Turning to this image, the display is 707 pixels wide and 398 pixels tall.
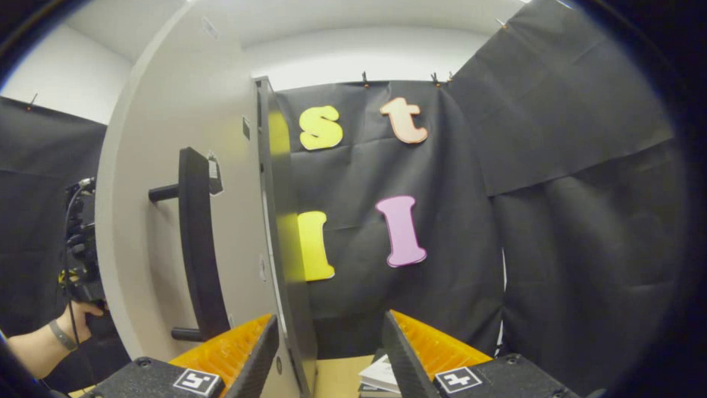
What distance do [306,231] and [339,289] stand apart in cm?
32.8

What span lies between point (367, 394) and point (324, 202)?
910mm

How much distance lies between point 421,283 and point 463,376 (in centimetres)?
108.9

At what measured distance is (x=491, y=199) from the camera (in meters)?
1.197

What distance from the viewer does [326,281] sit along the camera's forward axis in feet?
3.293

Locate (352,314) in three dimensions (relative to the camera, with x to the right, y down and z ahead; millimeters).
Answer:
(9, 584, 972)

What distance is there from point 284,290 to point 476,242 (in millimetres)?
1007

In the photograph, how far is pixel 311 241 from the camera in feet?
3.433

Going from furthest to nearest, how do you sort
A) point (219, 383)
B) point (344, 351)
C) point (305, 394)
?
point (344, 351), point (305, 394), point (219, 383)

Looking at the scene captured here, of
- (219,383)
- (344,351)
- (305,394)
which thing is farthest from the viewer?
(344,351)

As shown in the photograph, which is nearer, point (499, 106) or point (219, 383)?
point (219, 383)

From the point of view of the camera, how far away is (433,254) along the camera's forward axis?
3.600 feet

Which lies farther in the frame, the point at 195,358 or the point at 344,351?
the point at 344,351

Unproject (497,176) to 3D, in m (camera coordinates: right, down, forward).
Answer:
(0.776, -0.156, 1.137)

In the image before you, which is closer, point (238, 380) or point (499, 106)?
point (238, 380)

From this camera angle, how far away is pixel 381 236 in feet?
3.618

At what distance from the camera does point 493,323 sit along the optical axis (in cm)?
98.8

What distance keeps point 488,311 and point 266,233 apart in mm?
1186

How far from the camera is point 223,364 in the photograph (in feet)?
0.244

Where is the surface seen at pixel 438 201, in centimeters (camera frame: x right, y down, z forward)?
(43.5, 0.6, 119.1)

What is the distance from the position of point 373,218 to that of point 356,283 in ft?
1.135

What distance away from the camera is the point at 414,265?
42.27 inches

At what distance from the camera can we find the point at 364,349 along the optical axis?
3.071 ft
